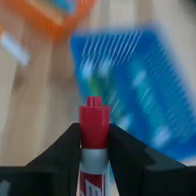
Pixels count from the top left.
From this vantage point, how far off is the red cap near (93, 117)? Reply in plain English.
0.095 metres, roughly.
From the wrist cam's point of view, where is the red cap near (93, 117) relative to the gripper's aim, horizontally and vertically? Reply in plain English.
Go 0.002 metres to the left and 0.013 metres up.
